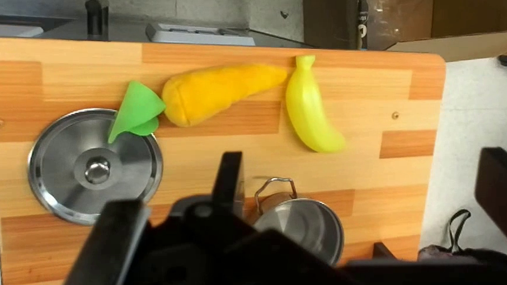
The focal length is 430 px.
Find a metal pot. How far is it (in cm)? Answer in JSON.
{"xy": [287, 213], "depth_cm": 39.6}
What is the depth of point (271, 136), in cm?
37.6
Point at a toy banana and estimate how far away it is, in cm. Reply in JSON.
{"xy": [319, 134], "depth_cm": 36.5}
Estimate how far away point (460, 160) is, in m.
1.201
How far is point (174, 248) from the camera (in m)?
0.110
